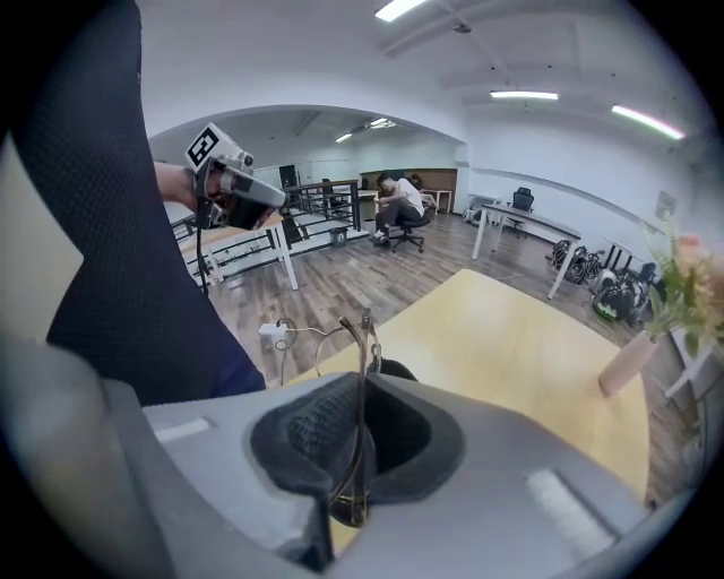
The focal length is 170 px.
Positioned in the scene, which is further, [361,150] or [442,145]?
[361,150]

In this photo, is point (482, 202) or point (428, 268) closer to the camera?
point (428, 268)

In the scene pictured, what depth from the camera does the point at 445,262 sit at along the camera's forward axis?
7.237 feet

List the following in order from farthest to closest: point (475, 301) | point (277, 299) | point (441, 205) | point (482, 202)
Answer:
1. point (441, 205)
2. point (482, 202)
3. point (277, 299)
4. point (475, 301)

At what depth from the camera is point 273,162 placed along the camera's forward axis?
442.0 cm

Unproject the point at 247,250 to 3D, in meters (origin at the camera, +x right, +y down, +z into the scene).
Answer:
(-1.887, -0.634, 2.416)

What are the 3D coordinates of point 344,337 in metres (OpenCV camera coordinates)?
(-0.146, 0.367, 1.268)

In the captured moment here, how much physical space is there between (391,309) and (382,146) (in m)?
6.666

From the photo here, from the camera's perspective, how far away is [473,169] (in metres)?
3.825

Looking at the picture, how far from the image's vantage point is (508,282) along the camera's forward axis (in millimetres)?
1748

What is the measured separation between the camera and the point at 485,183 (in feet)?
12.274

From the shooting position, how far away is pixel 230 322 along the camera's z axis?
1.424 m

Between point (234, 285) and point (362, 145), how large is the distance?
677.8 cm

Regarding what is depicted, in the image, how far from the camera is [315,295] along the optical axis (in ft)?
5.683

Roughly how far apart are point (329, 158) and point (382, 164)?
1.991 metres

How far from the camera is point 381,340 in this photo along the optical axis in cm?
29.8

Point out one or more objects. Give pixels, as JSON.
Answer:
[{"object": "glasses", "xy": [365, 336]}]

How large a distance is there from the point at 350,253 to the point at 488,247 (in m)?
2.503
